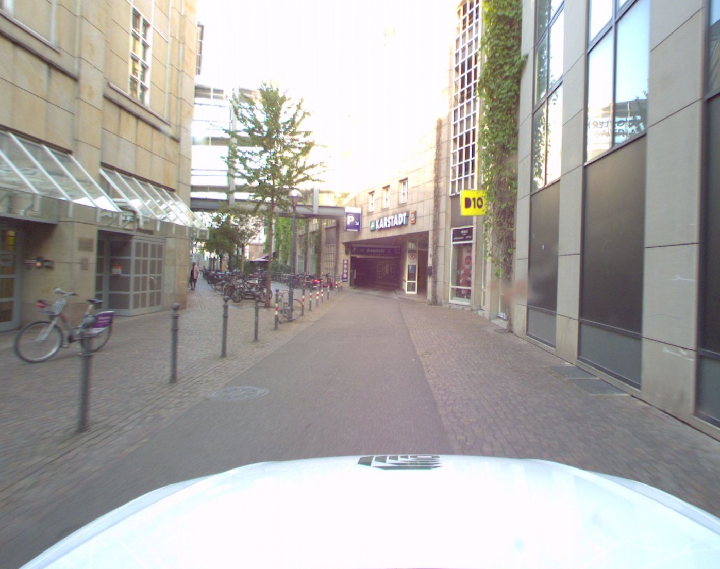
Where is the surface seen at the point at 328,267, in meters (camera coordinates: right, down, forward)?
(-2.43, -1.37, 40.44)

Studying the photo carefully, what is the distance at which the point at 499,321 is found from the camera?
1405 cm

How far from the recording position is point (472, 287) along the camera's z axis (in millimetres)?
18432

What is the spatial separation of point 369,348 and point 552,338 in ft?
11.1

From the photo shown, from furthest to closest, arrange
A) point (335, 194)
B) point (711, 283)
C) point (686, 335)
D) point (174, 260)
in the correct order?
point (335, 194) → point (174, 260) → point (686, 335) → point (711, 283)

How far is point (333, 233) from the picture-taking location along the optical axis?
38740 mm

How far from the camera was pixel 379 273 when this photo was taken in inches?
1687

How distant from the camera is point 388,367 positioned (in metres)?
7.86

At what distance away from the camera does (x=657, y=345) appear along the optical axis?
5.21 metres

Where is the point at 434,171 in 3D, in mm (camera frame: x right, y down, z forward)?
(3330, -4924, 21696)

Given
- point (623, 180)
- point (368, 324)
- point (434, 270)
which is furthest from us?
point (434, 270)

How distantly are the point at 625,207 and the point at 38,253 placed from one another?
38.1 ft

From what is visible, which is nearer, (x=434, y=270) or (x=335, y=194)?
(x=434, y=270)

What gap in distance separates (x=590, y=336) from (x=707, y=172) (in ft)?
10.6

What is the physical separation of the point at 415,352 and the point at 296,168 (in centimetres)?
1323

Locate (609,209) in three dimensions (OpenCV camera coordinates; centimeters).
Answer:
(337, -99, 647)

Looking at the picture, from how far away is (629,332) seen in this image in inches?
233

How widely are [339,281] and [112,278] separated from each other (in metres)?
17.3

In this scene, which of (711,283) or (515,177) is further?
(515,177)

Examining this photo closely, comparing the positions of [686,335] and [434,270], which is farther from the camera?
[434,270]

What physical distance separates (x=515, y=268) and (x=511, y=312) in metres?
1.26

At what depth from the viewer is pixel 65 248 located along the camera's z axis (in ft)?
37.2

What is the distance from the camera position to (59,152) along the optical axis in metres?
11.0
